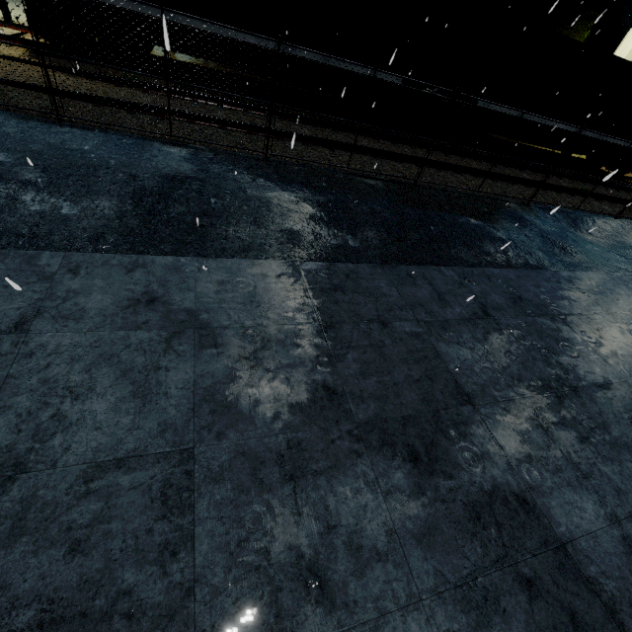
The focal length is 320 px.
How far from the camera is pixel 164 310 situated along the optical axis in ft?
10.9

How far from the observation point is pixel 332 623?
1.89 m

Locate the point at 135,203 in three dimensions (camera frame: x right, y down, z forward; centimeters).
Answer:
(-299, -186, 524)

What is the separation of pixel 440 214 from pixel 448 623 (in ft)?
24.6

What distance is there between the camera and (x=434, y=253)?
6699 millimetres

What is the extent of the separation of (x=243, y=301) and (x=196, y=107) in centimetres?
799

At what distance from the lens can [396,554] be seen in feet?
7.29

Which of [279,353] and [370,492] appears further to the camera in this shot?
[279,353]

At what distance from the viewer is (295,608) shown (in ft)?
6.24

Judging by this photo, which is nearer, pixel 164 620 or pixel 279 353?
pixel 164 620

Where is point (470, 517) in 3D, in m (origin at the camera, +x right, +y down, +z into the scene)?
(1.23, 1.61, 2.52)

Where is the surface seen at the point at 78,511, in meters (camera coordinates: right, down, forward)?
(-1.50, 1.23, 2.00)

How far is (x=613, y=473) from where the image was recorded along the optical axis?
10.3 feet

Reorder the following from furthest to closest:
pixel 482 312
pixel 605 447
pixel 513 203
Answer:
pixel 513 203, pixel 482 312, pixel 605 447

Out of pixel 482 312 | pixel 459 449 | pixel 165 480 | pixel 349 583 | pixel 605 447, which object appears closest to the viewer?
pixel 349 583

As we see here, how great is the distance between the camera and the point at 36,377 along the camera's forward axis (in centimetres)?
253

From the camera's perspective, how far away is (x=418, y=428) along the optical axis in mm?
3006

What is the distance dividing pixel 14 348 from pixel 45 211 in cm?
301

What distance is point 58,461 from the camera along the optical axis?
216cm

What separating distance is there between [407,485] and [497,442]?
1.15 m

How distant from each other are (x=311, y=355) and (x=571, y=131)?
58.5 ft

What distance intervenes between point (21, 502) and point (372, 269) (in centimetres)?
438

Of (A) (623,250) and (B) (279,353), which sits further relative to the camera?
(A) (623,250)
